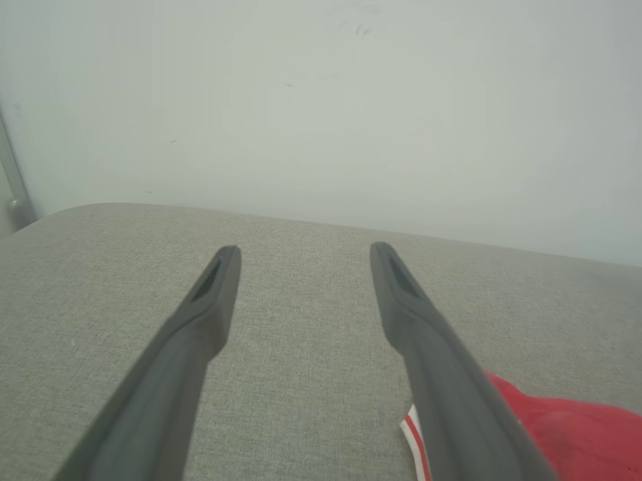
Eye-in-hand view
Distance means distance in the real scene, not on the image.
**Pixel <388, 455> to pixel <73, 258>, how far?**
34.9 centimetres

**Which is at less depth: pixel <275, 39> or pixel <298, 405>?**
pixel <298, 405>

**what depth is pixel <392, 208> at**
63.8 centimetres

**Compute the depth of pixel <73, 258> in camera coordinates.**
34.0 centimetres

